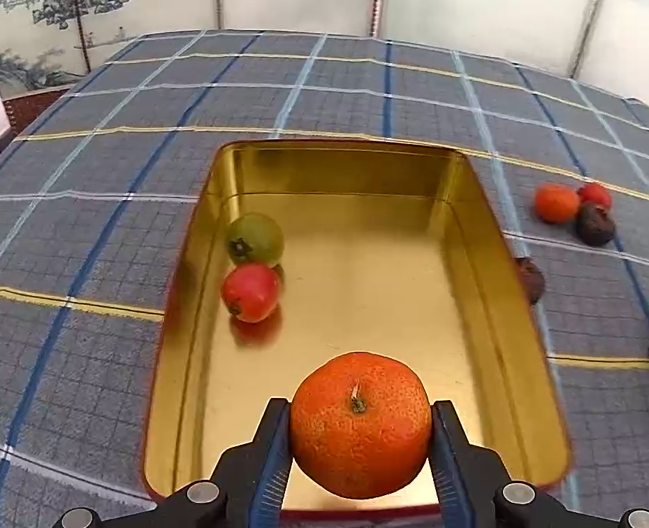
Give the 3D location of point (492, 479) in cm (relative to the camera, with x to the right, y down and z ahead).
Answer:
(3.4, 4.4, 7.6)

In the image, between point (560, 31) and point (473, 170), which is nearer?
point (473, 170)

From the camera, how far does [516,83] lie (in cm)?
53.8

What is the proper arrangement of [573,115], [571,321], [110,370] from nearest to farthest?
[110,370] < [571,321] < [573,115]

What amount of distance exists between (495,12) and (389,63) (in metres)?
0.499

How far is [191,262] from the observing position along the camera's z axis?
228 millimetres

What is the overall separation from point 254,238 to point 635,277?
296mm

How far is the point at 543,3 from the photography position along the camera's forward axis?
2.485 ft

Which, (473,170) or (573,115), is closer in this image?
(473,170)

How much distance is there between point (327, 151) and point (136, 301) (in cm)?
16.4

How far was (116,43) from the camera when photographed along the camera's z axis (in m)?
1.135

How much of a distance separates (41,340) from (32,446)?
7.3 cm

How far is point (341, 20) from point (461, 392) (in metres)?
0.963

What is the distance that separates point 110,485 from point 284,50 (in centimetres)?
56.7

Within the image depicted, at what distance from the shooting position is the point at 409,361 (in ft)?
0.760

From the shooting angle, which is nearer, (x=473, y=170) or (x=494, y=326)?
(x=494, y=326)

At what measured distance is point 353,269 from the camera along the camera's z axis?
10.87 inches

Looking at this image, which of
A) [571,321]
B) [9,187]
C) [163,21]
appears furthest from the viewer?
[163,21]

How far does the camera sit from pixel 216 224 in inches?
11.15

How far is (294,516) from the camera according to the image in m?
0.133

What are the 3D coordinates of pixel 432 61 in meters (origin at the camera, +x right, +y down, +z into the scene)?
(0.150, -0.297, 0.562)

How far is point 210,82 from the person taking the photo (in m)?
0.481

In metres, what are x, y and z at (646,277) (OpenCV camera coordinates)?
(0.267, 0.006, 0.285)
